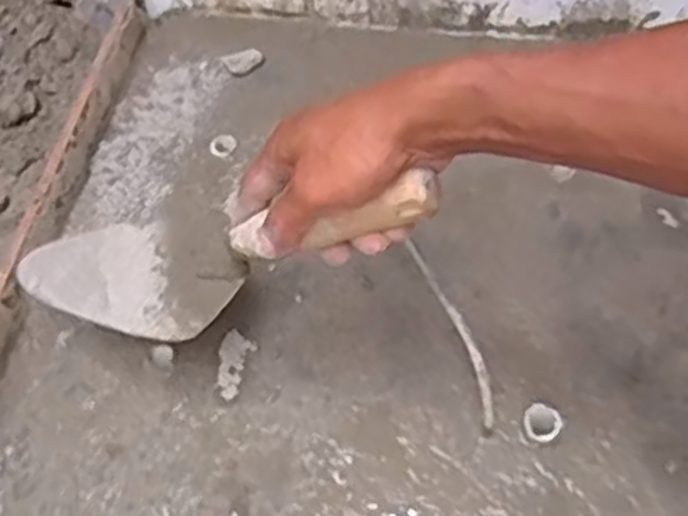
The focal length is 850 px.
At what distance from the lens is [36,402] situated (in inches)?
22.74

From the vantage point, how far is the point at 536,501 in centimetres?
51.3

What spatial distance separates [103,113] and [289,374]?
0.975ft

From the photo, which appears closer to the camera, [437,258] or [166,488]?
[166,488]

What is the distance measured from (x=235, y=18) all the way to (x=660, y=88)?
52.8 centimetres

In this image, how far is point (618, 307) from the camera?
58.7 centimetres

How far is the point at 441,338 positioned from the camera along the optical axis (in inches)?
22.93

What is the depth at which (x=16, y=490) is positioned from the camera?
0.546m

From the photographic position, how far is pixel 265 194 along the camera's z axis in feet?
1.545

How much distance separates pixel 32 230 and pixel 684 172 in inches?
18.17

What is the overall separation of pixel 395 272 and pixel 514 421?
14.1 centimetres

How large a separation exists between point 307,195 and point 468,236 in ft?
0.784

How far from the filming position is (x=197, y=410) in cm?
56.5

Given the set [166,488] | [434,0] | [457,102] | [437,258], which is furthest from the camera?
[434,0]

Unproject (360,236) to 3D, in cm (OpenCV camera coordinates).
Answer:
(0.9, -1.1, 45.0)

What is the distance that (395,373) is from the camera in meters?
0.568

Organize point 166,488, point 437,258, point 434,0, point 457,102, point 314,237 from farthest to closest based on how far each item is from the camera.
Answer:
point 434,0 → point 437,258 → point 166,488 → point 314,237 → point 457,102

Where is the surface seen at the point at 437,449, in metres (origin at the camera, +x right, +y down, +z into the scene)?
(0.058, 0.120, 0.536)

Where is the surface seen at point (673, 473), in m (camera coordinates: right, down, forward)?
(0.200, 0.131, 0.521)

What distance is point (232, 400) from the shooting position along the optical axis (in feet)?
1.856

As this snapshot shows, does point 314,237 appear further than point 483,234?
No

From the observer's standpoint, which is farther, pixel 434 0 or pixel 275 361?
pixel 434 0

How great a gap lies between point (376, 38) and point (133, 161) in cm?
24.4
